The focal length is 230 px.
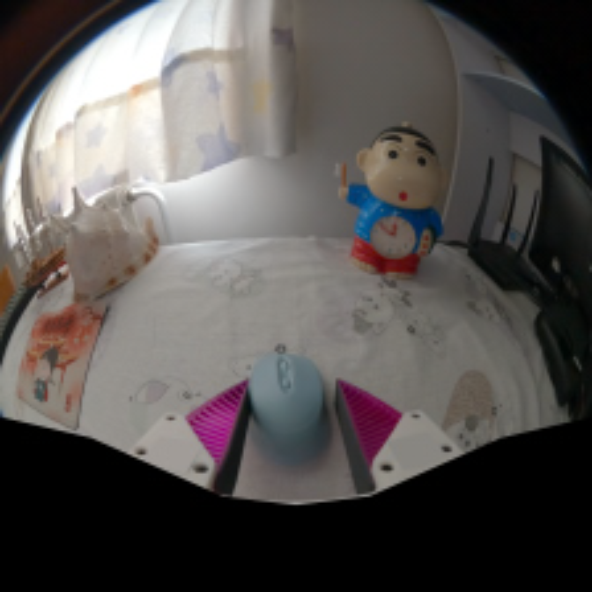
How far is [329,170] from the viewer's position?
51.6 cm

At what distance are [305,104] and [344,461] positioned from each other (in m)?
0.627

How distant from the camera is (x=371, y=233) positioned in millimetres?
294

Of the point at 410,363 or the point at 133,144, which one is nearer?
the point at 410,363

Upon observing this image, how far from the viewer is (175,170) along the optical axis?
384 millimetres

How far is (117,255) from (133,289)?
0.067m

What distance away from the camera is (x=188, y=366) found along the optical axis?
20.8 centimetres

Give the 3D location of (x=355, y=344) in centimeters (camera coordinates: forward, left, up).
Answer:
(23.4, -6.2, -5.2)

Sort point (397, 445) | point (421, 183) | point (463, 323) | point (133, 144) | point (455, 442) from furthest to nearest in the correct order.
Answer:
point (133, 144), point (463, 323), point (421, 183), point (455, 442), point (397, 445)

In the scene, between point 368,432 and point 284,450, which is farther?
point 284,450

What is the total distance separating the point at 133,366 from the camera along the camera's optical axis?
0.650ft

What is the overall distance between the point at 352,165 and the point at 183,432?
1.981 feet

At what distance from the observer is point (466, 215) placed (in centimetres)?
54.4

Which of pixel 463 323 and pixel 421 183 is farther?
pixel 463 323

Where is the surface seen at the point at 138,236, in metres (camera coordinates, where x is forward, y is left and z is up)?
(0.331, 0.280, 0.104)

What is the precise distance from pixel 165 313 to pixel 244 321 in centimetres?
10.8

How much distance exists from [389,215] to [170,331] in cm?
30.5

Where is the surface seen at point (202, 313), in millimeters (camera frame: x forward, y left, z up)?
(263, 114, -22)

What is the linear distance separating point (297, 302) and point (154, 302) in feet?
0.640

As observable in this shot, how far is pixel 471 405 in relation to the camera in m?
0.167

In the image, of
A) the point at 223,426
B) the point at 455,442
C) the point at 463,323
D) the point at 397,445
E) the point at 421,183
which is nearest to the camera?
the point at 397,445

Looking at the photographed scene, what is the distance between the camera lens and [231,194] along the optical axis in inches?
21.77

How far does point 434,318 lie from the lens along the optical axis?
10.27 inches
